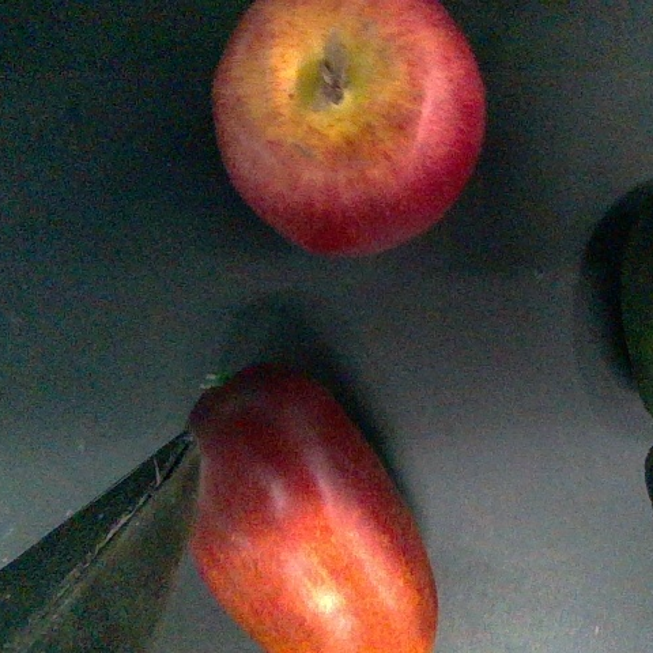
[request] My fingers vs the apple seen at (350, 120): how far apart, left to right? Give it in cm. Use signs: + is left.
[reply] +1.5
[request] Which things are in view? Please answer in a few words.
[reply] A red and yellow apple, an oblong red fruit, a dark gripper jaw, and dark objects at the right edge
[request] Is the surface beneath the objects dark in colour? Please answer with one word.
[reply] Yes
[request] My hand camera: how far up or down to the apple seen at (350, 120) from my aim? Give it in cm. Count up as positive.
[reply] +4.9
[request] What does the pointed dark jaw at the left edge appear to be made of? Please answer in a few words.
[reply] Dark plastic or rubber
